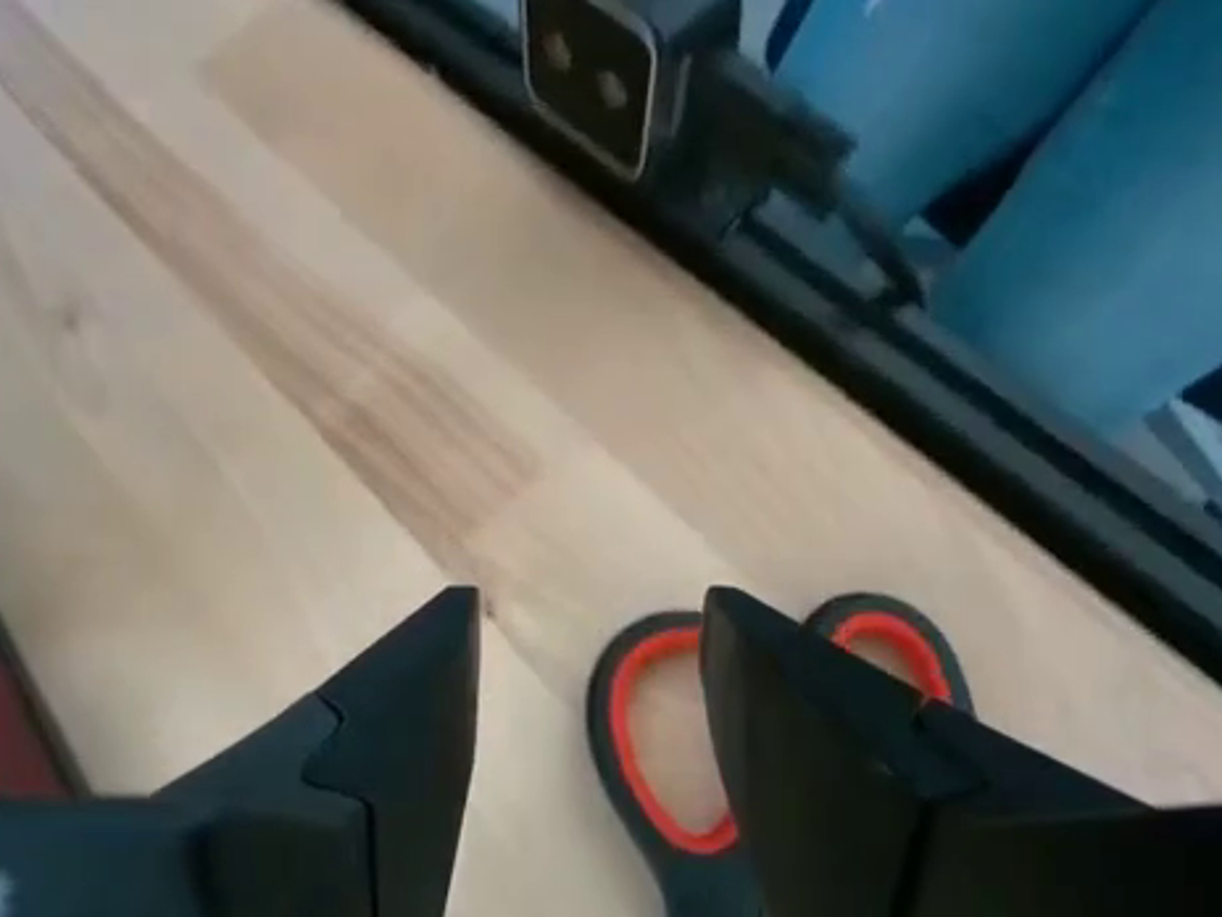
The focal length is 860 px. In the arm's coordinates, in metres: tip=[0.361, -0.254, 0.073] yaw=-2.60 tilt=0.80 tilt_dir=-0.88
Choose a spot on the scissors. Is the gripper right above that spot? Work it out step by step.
Scissors: pixel (693, 857)
Where the gripper would land: (620, 720)
Error right in the picture ≈ 0.013 m
Error up in the picture ≈ -0.025 m
Picture right, in the arm's axes = (cos(yaw), sin(yaw)) = (cos(-2.60), sin(-2.60)) = (-0.857, -0.516)
Picture up, in the arm's axes = (-sin(yaw), cos(yaw)) = (0.516, -0.857)
Move = error right × picture right + error up × picture up = 0.013 × (-0.857, -0.516) + (-0.025) × (0.516, -0.857) = (-0.024, 0.015) m
Goal = tip + move = (0.361, -0.254) + (-0.024, 0.015) = (0.337, -0.239) m
Distance to move = √((-0.024)² + 0.015²) = 0.028 m
Lined up (within 0.02 m)? 0.028 ≥ 0.02, so no
